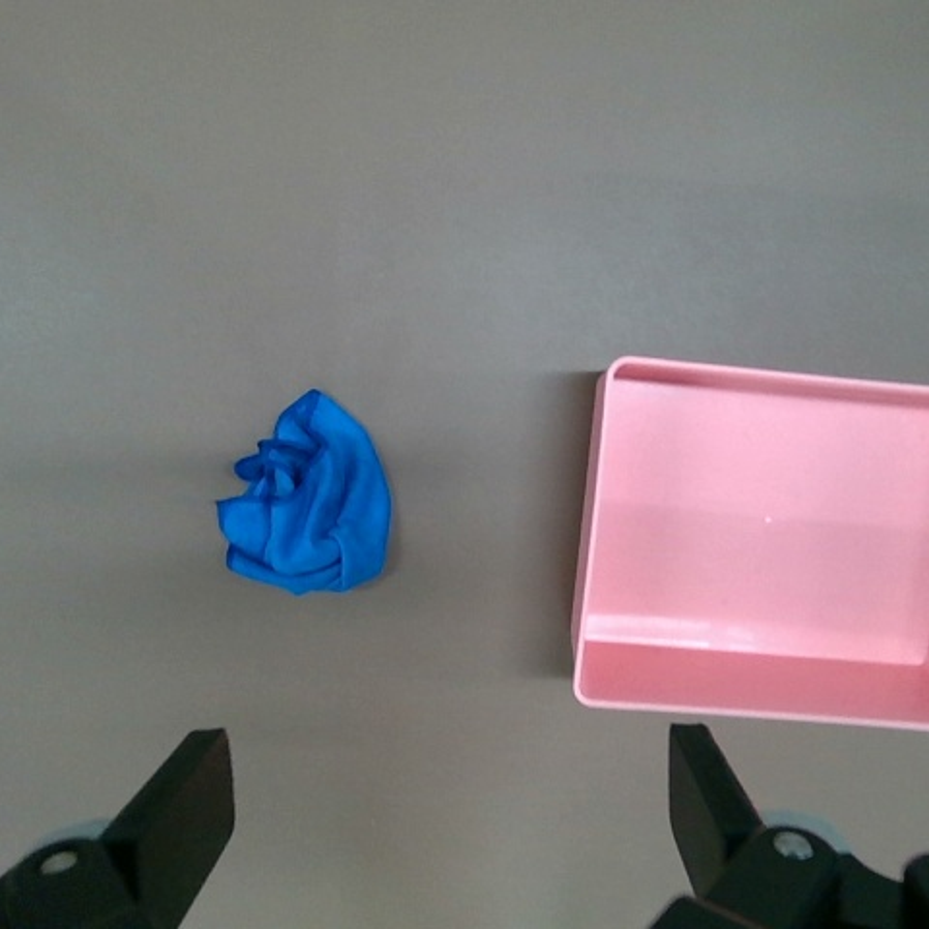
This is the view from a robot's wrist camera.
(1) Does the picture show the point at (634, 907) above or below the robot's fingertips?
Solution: below
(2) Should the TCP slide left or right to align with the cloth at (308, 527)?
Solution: left
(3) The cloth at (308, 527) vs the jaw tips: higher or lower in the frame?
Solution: higher
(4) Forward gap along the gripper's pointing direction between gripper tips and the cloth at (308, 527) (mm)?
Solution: 394
